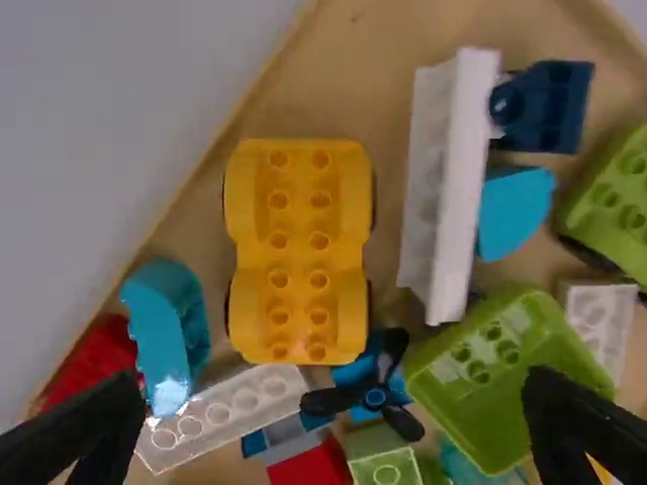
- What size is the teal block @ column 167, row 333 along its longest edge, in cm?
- Judging from the image, the teal block @ column 167, row 333 is about 6.3 cm long.
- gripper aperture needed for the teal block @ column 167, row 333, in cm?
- To grasp the teal block @ column 167, row 333, the gripper must open about 3.2 cm.
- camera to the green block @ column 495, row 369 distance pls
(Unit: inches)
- The camera is separated from the green block @ column 495, row 369 by 7.1 in.
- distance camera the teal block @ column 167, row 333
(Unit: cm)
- Looking through the camera, the teal block @ column 167, row 333 is about 16.4 cm away.
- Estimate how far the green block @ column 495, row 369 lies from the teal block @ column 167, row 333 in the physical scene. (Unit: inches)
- The green block @ column 495, row 369 lies at a distance from the teal block @ column 167, row 333 of about 5.8 in.
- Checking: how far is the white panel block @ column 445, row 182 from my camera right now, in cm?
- The range from the camera to the white panel block @ column 445, row 182 is 14.1 cm.
